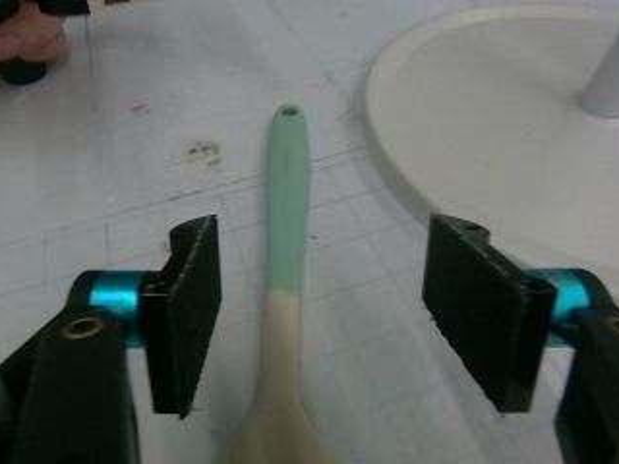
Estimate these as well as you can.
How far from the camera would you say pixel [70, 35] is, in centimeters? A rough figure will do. 26 centimeters.
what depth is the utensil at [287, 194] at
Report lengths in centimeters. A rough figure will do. 17 centimeters.
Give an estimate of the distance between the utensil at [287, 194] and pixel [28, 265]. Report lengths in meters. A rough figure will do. 0.10 meters.
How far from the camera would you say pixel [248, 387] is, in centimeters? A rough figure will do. 12 centimeters.
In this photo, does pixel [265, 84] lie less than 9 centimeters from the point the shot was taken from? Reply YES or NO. NO.
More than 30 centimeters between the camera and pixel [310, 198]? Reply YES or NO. NO.
